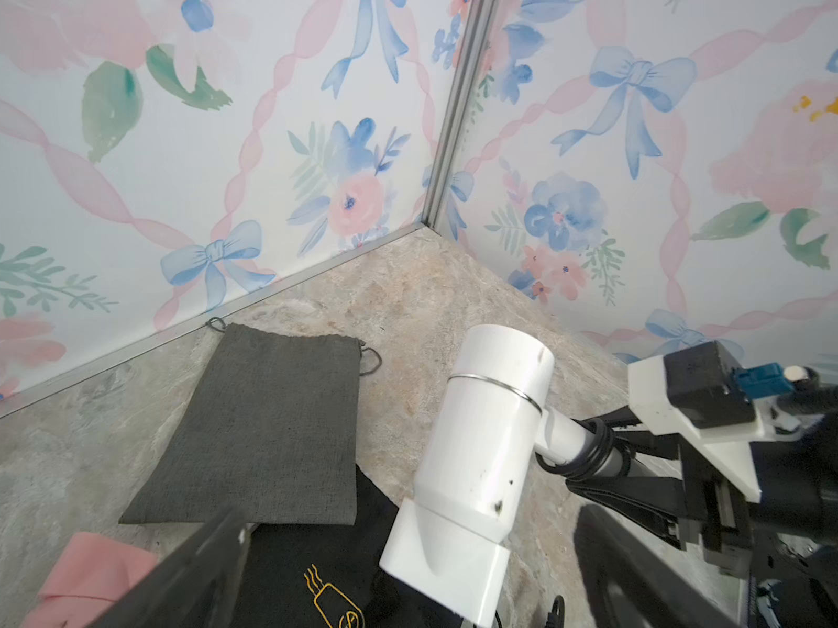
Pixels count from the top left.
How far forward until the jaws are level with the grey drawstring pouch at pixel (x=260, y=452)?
About 22 cm along the axis.
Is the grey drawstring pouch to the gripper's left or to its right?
Should be left.
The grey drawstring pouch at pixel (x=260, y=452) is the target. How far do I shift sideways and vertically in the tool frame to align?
Go 17 cm to the left and 21 cm down.
